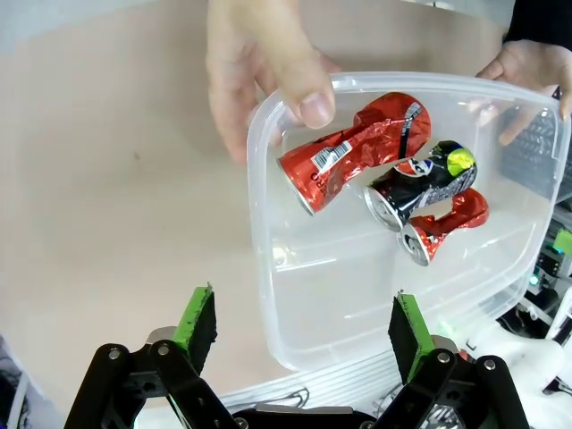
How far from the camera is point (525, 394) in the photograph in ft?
1.749

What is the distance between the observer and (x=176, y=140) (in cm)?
34.1

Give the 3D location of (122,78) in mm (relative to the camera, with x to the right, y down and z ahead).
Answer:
(-175, -151, 295)

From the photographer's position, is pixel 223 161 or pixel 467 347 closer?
pixel 223 161

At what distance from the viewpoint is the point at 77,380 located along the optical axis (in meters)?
0.416

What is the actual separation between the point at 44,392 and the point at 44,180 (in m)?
0.406

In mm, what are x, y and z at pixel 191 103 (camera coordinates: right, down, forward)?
(-103, -127, 330)

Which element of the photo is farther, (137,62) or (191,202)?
(191,202)

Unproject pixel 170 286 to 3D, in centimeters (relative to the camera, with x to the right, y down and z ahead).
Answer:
(-15.4, 8.9, 40.7)

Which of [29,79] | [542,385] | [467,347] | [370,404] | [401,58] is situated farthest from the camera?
[370,404]

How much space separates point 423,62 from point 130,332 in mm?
572

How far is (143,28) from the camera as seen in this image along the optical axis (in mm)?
280

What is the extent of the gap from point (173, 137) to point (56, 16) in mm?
208

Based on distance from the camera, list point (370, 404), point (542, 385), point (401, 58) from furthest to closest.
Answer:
point (370, 404)
point (542, 385)
point (401, 58)

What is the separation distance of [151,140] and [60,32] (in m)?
0.173

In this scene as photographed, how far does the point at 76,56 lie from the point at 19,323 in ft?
1.269

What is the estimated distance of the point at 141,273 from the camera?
1.269ft

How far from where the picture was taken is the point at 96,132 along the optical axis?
0.307m

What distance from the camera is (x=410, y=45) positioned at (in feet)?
1.236

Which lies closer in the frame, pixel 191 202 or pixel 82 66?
pixel 82 66

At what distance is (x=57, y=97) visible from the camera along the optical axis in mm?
276

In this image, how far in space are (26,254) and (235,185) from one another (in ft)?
0.973

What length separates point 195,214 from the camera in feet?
1.250
